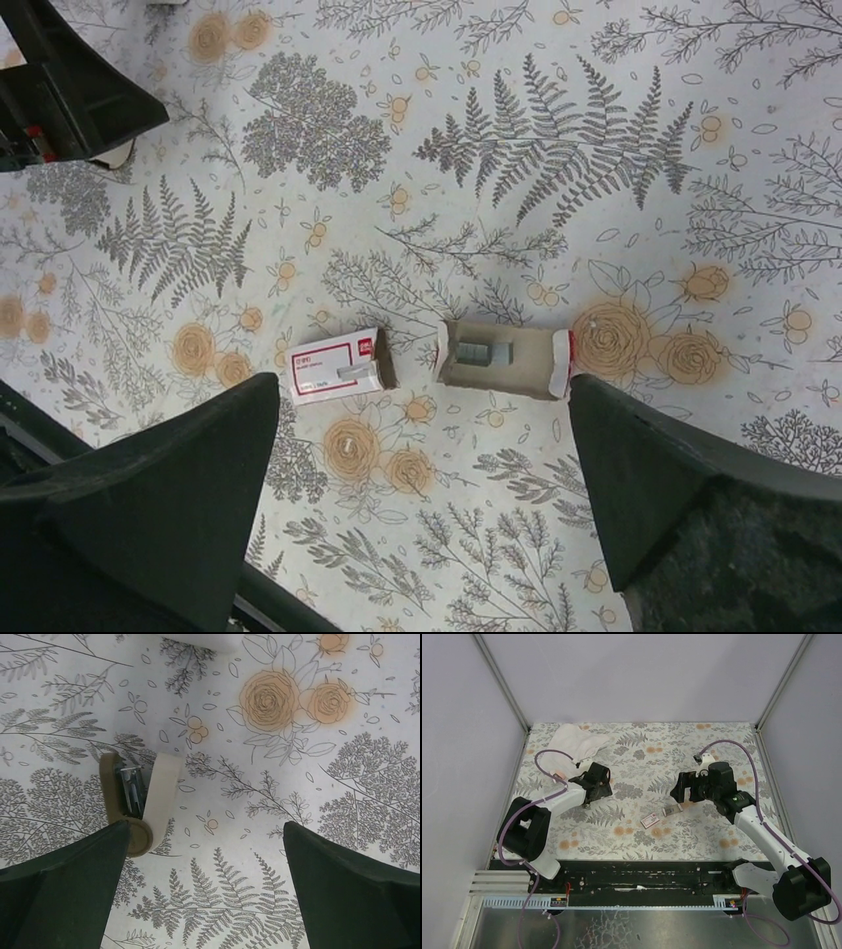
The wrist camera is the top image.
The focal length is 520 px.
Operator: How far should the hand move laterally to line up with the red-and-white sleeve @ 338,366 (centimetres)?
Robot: 5 left
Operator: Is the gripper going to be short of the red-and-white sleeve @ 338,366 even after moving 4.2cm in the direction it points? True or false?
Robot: true
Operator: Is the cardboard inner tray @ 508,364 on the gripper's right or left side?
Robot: right
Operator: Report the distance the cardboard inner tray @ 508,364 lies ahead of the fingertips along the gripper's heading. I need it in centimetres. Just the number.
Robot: 9
